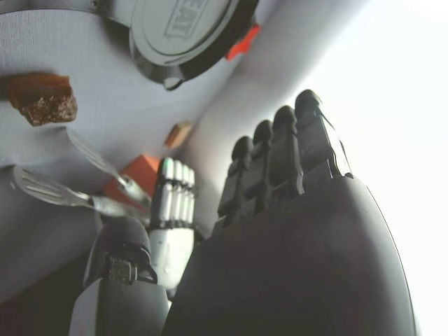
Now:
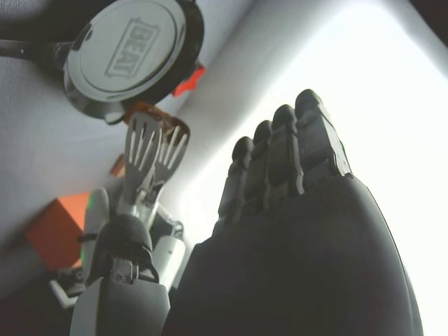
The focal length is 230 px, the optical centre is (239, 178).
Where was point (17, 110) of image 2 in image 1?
[87, 74]
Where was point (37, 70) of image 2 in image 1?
[104, 30]
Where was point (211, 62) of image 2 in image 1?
[267, 19]
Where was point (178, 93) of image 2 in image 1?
[231, 56]
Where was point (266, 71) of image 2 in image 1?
[327, 26]
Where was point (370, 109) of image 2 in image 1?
out of view
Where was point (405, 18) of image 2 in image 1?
out of view
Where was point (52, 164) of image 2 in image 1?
[117, 132]
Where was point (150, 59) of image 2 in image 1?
[207, 17]
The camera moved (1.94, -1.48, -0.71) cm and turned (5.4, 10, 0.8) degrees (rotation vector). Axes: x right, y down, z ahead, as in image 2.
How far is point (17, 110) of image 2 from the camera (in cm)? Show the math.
Same point in image 1: (87, 74)
Lens distortion: small
Without the rotation = (87, 74) rotated by (-5.4, -10, -0.8) degrees = (28, 89)
Shift in y = 89 − 110 = -21 px
Pixels from centre = 89 − 178 = -89 px
Depth = (focal length × move down − pixels from centre × move ahead) / shift = (230 × (-1.48) − (-89) × (-0.71)) / (-21) = (-340.4 − 63.19) / (-21) = -403.59 / (-21) = 19.2 cm
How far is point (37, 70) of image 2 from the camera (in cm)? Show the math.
Same point in image 1: (104, 30)
Lens distortion: small
Without the rotation = (104, 30) rotated by (-5.4, -10, -0.8) degrees = (51, 45)
Shift in y = 45 − 70 = -25 px
Pixels from centre = 45 − 178 = -133 px
Depth = (focal length × move down − pixels from centre × move ahead) / shift = (230 × (-1.48) − (-133) × (-0.71)) / (-25) = (-340.4 − 94.43) / (-25) = -434.83 / (-25) = 17.4 cm
